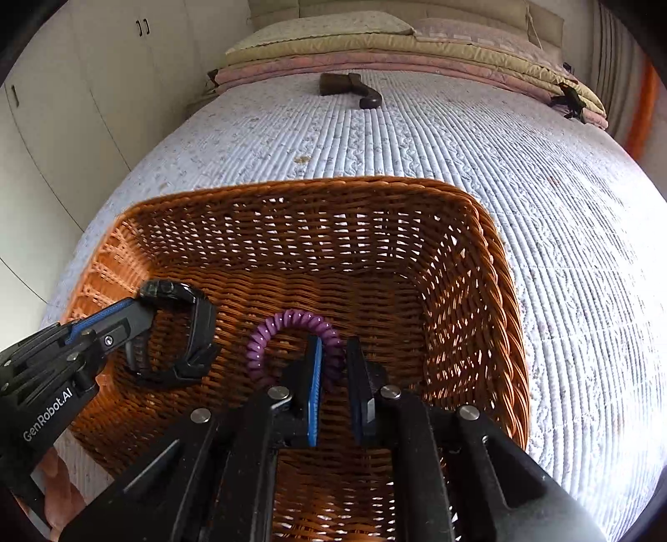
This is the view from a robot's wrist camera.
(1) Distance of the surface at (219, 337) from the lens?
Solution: 154 millimeters.
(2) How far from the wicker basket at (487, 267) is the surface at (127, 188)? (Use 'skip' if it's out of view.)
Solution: 542 millimeters.
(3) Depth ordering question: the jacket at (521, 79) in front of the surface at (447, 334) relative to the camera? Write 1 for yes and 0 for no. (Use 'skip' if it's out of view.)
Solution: skip
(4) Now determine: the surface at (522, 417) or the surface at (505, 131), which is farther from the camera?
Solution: The surface at (505, 131).
